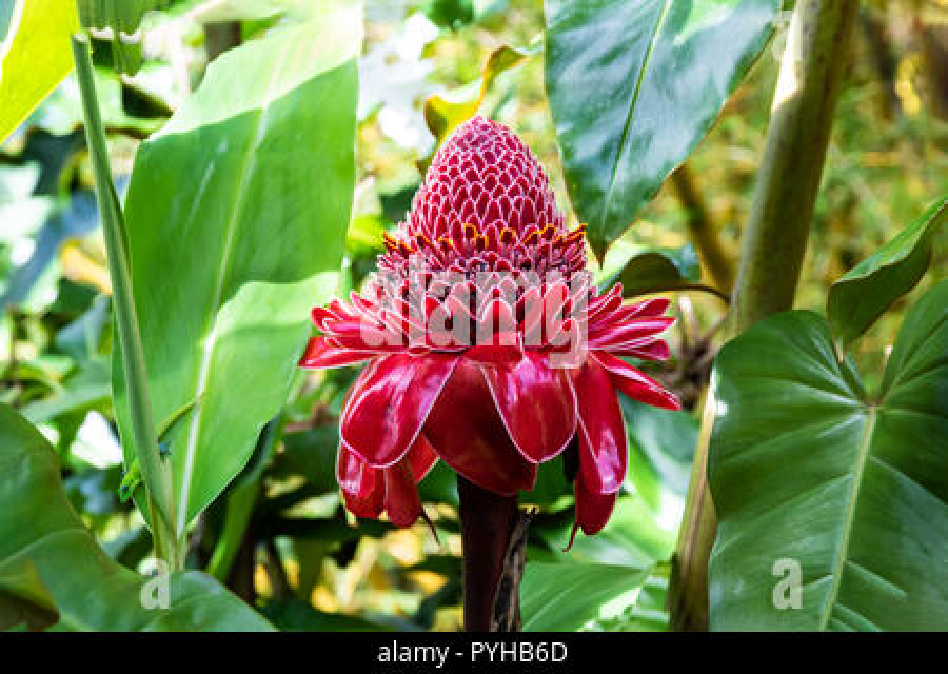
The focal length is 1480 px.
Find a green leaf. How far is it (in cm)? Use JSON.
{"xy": [241, 239], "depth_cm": 72.9}
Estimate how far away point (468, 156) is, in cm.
63.2
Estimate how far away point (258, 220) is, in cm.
72.7
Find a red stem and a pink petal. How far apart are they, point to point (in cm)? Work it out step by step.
Red stem: pixel (491, 559), depth ≈ 59.3 cm
Pink petal: pixel (477, 434), depth ≈ 56.2 cm
Gap across the image ≈ 5.2 cm
Depth gap = 59.3 − 56.2 = 3.1 cm
Distance = √(gap across the image² + depth gap²) = √(5.2² + 3.1²) = 6.1 cm
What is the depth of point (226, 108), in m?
0.76
